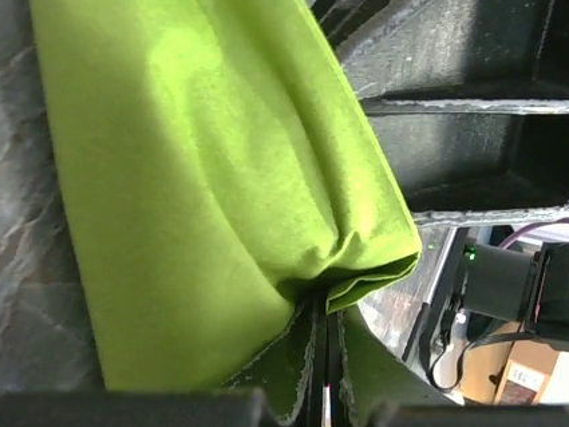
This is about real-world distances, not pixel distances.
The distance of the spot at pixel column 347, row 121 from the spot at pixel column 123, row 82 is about 3 cm.
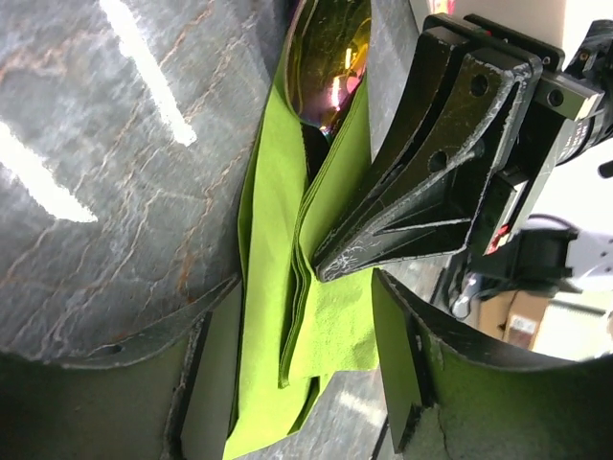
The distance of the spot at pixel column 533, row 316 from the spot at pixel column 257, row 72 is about 82 cm.
